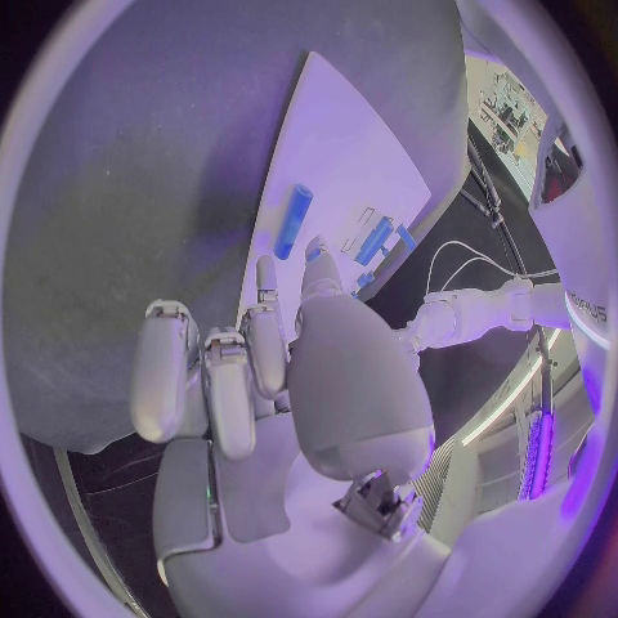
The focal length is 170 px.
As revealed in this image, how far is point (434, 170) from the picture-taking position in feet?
0.71

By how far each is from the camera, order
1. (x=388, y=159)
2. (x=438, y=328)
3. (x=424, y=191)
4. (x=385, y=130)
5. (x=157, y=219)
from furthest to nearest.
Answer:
1. (x=438, y=328)
2. (x=424, y=191)
3. (x=388, y=159)
4. (x=385, y=130)
5. (x=157, y=219)

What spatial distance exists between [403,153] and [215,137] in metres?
0.19

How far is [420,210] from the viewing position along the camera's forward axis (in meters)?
0.31

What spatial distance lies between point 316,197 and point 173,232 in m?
0.11

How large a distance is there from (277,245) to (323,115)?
0.275ft

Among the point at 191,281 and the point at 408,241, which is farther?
the point at 408,241

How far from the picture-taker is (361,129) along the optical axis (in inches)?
3.95

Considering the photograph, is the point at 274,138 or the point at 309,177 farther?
the point at 309,177

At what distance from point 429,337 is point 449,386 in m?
0.80

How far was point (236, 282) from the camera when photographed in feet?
0.51

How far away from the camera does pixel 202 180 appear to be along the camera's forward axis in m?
0.07

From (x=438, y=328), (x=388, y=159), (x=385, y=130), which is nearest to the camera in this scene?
(x=385, y=130)

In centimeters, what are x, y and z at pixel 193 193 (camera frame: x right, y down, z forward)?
(-6.0, -5.0, 7.7)

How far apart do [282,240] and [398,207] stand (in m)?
0.21

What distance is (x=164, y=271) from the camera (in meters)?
0.10

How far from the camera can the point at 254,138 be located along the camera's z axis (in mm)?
75

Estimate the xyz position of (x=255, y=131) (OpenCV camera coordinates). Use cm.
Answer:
(-2.5, -7.5, 7.3)

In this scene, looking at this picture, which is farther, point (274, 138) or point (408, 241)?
point (408, 241)

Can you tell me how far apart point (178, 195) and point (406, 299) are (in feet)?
2.95

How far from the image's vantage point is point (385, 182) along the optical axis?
6.52 inches

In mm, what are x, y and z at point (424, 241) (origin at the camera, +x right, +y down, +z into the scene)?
(547, -240, 649)

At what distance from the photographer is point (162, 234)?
0.259 ft
